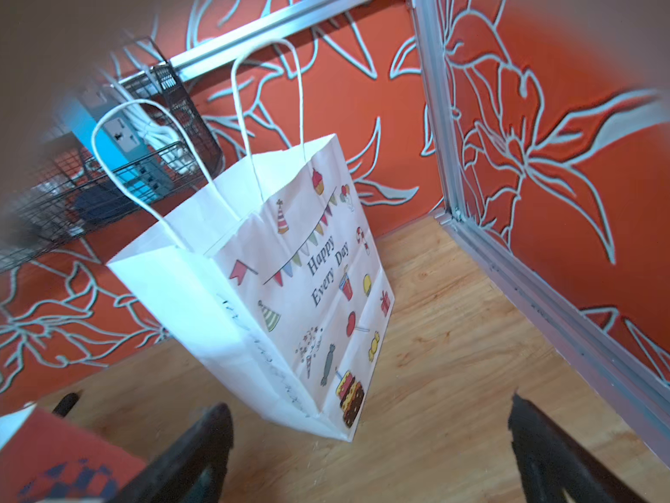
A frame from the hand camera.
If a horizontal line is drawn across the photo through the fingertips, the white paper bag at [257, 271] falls above it.
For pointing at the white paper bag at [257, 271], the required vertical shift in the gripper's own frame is down.
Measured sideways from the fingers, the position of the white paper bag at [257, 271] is 9.4 cm to the left.
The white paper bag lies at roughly 23.0 cm from the camera.
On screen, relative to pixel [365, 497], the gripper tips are higher.
